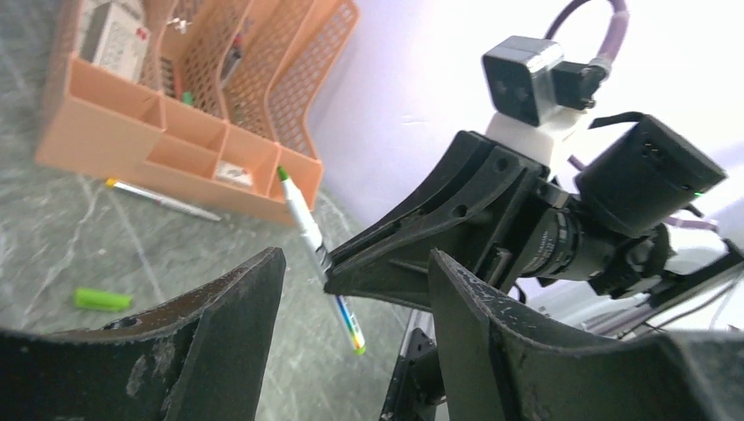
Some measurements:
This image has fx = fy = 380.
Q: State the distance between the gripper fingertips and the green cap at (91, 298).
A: Approximately 28.5 centimetres.
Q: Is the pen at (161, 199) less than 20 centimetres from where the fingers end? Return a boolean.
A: False
